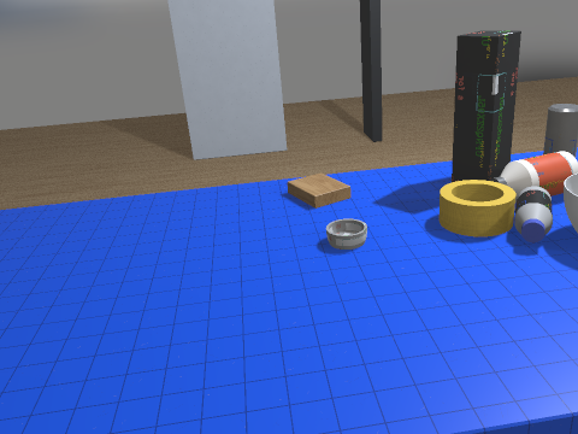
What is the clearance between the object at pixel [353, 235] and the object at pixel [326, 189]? 111 mm.
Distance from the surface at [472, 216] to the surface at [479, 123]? 211 mm.
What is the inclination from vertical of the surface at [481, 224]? 0 deg.
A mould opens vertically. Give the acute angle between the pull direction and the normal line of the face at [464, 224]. 90 deg.
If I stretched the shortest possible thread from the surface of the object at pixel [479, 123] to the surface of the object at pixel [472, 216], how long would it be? 74 mm.
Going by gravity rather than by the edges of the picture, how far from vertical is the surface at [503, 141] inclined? 0 deg.
